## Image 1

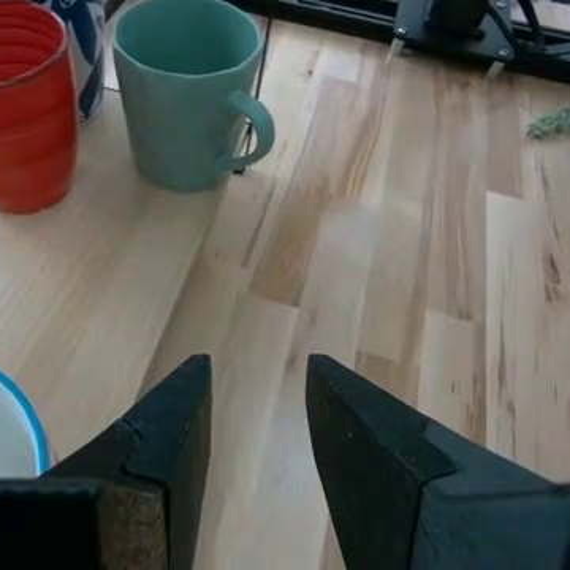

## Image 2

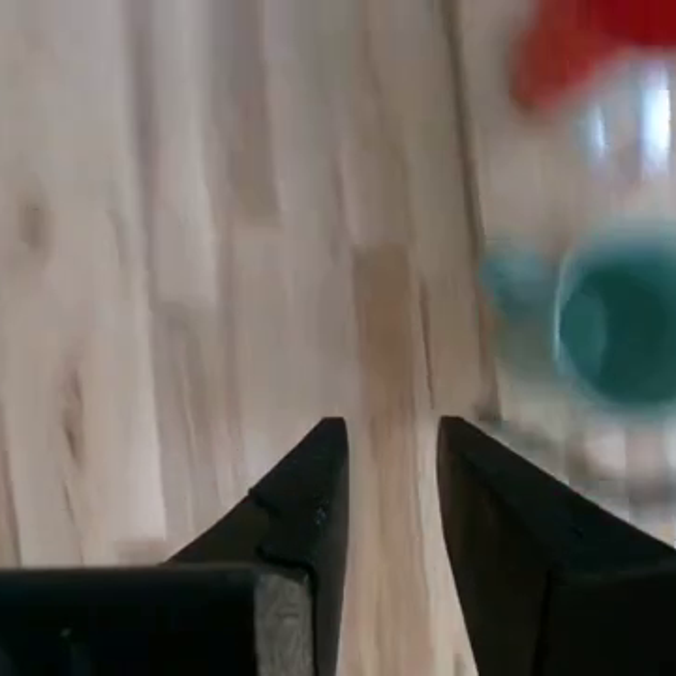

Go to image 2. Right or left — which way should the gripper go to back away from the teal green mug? Left.
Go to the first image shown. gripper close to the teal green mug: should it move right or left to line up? Left.
